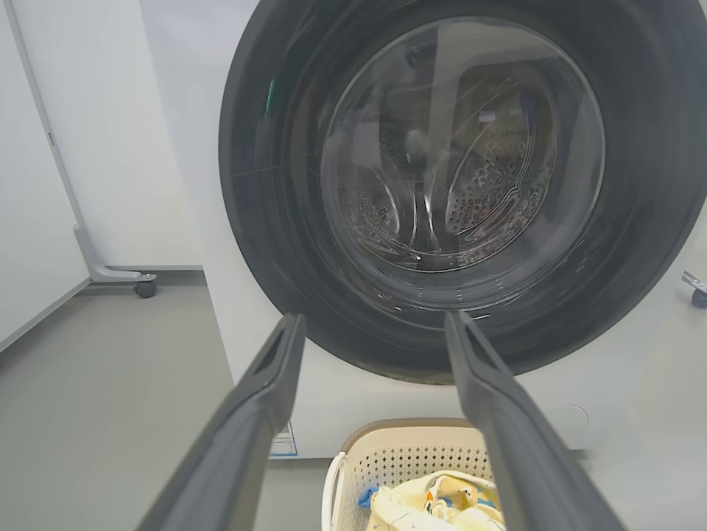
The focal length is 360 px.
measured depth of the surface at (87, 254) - 1.144 m
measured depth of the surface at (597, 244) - 0.384 m
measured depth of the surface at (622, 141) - 0.343 m
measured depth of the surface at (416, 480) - 0.484 m
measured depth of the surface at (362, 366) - 0.450 m
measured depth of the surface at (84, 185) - 1.079 m
